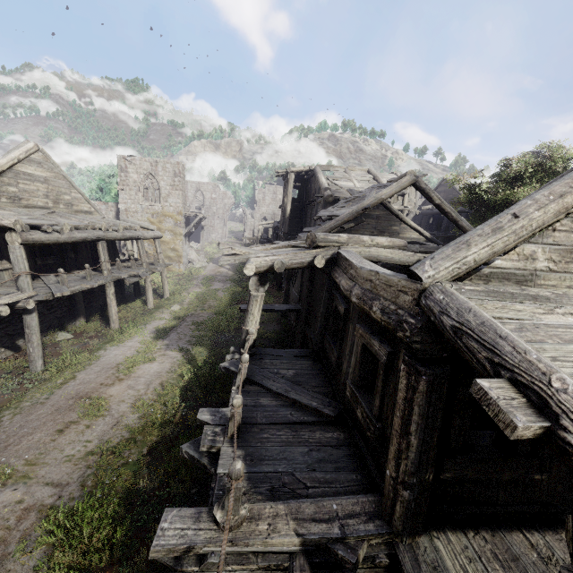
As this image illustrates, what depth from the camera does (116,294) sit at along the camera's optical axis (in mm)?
19281

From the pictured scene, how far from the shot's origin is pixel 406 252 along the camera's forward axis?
812cm

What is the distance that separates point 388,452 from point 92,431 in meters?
7.56

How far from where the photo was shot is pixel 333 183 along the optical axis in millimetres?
21500

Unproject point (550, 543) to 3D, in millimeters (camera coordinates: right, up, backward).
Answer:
(3372, -3280, -3664)

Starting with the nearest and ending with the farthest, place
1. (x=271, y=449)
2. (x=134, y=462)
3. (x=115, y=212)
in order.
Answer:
(x=271, y=449), (x=134, y=462), (x=115, y=212)

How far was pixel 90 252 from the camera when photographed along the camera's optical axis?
1700 centimetres

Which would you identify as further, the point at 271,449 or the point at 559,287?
the point at 271,449

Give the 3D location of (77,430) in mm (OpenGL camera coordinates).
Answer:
(-5515, -3791, -7559)

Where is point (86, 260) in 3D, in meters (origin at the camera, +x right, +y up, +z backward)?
(-11.59, 1.53, -16.59)

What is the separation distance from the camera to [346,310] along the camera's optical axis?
6340 mm

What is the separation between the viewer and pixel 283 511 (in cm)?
377

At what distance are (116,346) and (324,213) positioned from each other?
11983mm

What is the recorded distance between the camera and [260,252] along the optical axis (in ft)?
28.6

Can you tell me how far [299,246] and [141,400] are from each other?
685cm

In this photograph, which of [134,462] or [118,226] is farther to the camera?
[118,226]

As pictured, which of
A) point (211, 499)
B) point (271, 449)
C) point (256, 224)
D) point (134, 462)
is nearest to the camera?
point (211, 499)

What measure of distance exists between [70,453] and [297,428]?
18.6 ft

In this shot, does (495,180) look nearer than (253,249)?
No

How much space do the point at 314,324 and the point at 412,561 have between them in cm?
639

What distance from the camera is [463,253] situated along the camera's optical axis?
350 centimetres

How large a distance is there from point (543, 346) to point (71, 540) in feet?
25.0

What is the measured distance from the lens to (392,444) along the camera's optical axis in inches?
140
